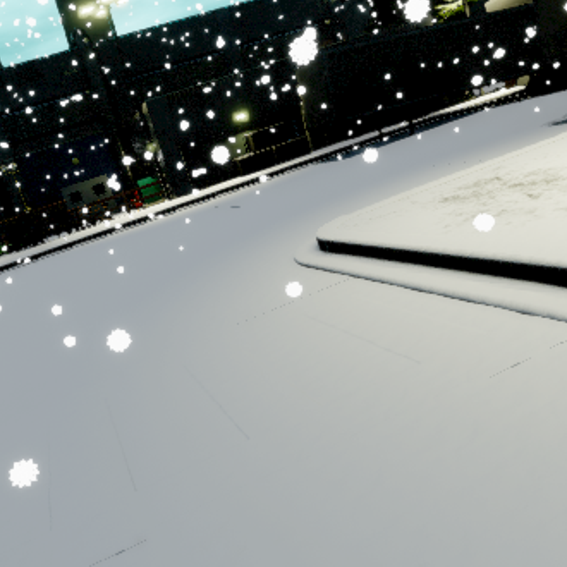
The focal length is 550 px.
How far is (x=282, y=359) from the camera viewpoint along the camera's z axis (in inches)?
194

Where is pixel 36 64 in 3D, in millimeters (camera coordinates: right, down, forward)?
(-14818, -13160, 31250)

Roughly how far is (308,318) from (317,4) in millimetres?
37732

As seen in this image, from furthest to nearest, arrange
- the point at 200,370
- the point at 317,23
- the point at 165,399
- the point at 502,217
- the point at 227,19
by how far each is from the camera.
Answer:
the point at 317,23 > the point at 227,19 > the point at 502,217 > the point at 200,370 > the point at 165,399

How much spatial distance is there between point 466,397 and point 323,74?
68.4 ft

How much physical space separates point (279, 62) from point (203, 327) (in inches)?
1016

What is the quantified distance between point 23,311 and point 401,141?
16.8 metres

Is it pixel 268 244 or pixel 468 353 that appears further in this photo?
pixel 268 244

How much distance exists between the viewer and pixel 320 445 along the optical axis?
3497 mm

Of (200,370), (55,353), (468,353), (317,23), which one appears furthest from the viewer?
(317,23)

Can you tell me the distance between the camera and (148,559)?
9.25 feet

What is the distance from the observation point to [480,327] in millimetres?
4567

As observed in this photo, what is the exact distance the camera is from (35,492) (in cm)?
374

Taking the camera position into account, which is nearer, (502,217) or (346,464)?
(346,464)

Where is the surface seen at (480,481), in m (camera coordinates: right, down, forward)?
(0.94, 0.97, 2.86)

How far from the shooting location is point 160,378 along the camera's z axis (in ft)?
17.1

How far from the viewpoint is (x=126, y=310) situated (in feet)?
27.8

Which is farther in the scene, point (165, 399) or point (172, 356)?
point (172, 356)

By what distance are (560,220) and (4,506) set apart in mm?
5529

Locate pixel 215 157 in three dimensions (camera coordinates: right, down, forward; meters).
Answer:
(-0.56, -1.01, 4.38)

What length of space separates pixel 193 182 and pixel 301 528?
26.6 metres

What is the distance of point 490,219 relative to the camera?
4434 mm

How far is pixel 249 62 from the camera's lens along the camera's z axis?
3693cm
